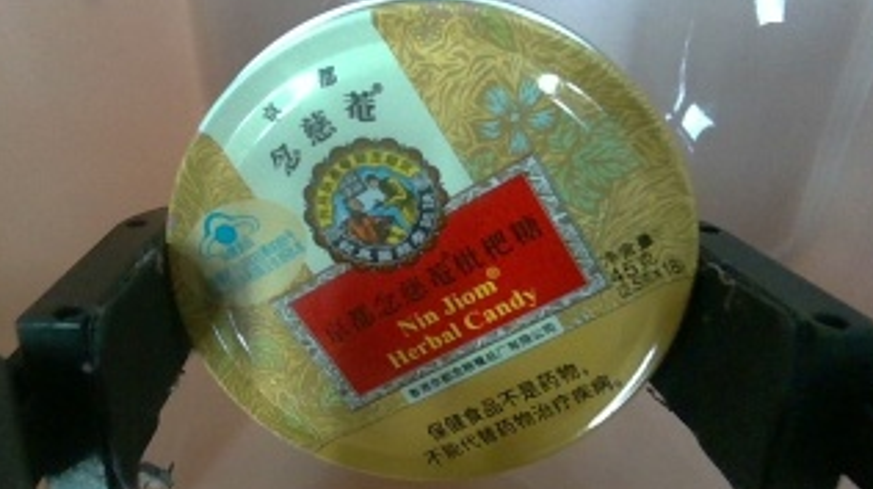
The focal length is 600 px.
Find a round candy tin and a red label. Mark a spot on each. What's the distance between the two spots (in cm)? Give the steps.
Round candy tin: pixel (435, 230), depth ≈ 7.7 cm
Red label: pixel (388, 319), depth ≈ 8.1 cm
Gap across the image ≈ 1.3 cm
Depth gap = 8.1 - 7.7 = 0.4 cm
Total distance = √(gap across the image² + depth gap²) = √(1.3² + 0.4²) = 1.4 cm
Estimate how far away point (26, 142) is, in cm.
15.9
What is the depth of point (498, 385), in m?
0.083
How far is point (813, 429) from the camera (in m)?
0.067
